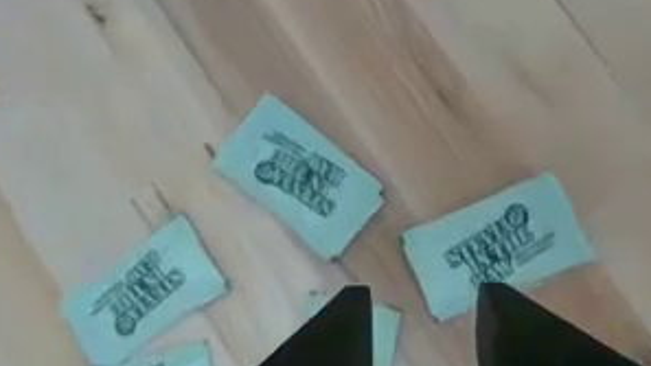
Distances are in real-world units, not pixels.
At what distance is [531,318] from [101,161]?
229 millimetres

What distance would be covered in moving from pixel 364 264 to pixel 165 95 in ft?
0.34

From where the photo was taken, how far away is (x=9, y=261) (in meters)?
0.29

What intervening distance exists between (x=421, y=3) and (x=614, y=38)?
0.235 ft

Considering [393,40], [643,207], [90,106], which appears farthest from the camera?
[90,106]

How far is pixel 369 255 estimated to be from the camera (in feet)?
0.86

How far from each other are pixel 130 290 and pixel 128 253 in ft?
0.05

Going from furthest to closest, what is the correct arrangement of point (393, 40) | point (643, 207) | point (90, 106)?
point (90, 106) → point (393, 40) → point (643, 207)

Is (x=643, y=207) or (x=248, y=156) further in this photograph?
(x=248, y=156)

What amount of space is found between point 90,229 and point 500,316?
22.4 cm

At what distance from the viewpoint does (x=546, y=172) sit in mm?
252

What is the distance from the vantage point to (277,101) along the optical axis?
27.3cm

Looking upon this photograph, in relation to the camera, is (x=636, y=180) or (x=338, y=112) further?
(x=338, y=112)

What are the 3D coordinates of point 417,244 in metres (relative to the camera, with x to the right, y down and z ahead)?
(0.034, 0.022, 0.257)

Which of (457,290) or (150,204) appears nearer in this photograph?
(457,290)

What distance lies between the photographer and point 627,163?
247 millimetres

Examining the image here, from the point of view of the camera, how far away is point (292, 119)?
0.890 ft

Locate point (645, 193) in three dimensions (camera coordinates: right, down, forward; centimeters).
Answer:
(11.4, 0.4, 24.5)

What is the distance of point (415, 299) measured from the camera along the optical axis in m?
0.26

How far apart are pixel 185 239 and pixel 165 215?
0.50 inches

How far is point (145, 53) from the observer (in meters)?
0.29

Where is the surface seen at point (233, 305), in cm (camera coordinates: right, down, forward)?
(-3.4, 4.6, 27.1)

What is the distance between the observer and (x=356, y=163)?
26.5 centimetres
